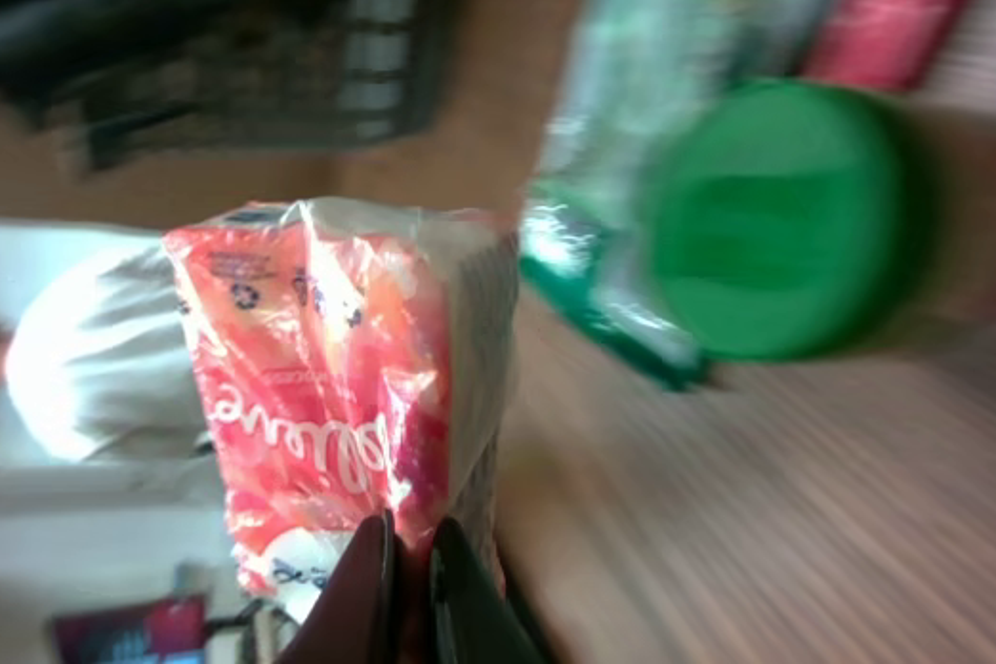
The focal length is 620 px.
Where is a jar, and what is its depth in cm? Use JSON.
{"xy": [834, 205], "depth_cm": 12.0}
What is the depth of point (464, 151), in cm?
46.1
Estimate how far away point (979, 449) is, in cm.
16.7
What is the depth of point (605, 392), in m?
0.315
